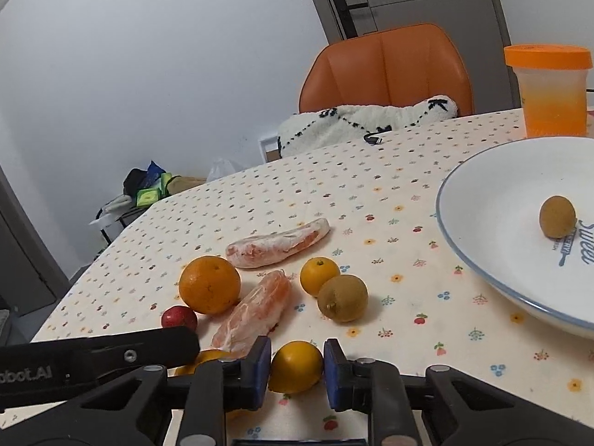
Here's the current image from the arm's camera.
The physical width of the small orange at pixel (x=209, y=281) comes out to 0.042 meters.
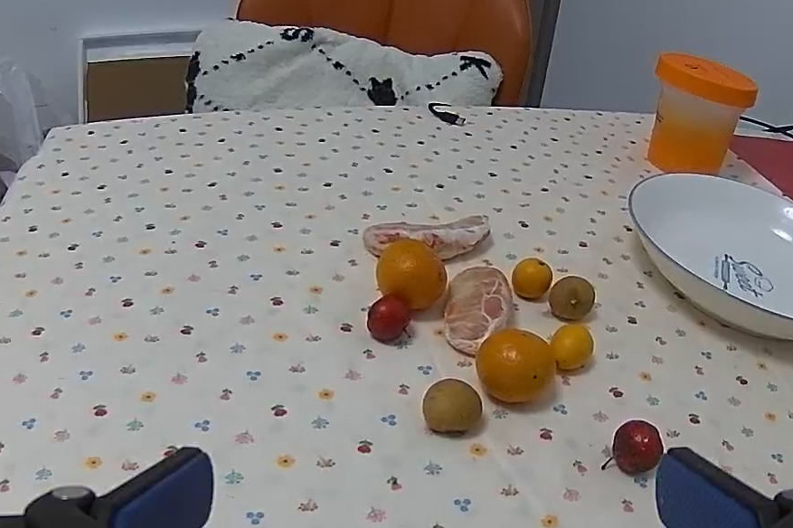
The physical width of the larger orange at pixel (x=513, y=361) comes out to 0.039 meters.
